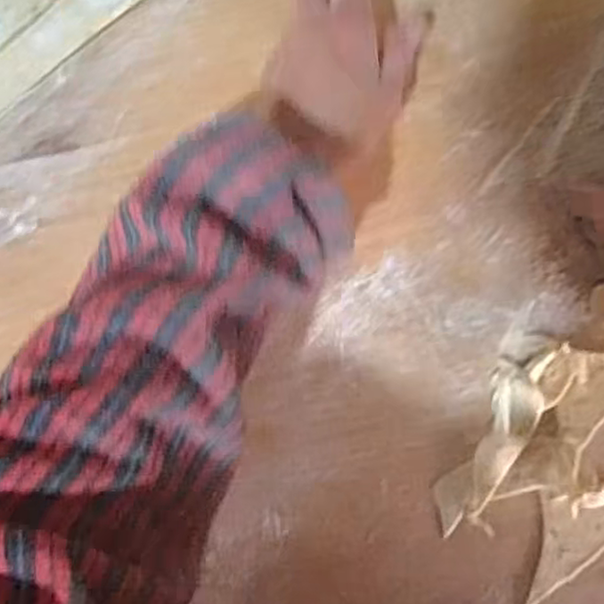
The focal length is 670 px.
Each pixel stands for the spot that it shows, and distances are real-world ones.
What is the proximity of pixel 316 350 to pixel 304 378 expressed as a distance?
18mm

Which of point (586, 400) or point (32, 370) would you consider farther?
point (586, 400)

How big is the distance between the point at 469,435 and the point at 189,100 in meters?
0.263

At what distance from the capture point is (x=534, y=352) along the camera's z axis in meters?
0.410

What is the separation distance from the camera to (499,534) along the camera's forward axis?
412 millimetres

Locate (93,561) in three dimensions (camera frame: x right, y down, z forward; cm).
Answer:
(-7.0, 8.6, 21.5)

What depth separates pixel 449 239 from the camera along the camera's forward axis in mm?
413

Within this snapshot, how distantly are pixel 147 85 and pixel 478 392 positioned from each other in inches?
10.71

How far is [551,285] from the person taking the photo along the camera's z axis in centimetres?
41.4

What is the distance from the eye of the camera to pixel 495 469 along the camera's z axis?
402 mm

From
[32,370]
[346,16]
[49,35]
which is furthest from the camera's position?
[49,35]

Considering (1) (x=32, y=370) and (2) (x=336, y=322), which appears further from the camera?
(2) (x=336, y=322)

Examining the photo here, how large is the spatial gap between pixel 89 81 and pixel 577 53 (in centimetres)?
29.0

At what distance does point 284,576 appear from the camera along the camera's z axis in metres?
0.407

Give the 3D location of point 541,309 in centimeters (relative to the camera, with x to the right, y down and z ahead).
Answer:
(13.5, 0.4, 41.2)

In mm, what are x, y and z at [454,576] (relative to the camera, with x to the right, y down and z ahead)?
(86, 160, 411)

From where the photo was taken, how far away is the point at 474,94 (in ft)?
1.347

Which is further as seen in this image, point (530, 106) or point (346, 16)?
point (530, 106)

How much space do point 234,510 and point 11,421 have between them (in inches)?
8.05

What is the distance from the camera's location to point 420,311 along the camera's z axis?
411 millimetres

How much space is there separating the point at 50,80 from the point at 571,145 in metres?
0.314

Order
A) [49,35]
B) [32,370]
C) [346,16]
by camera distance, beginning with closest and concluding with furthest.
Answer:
[32,370]
[346,16]
[49,35]

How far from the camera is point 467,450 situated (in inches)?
16.18
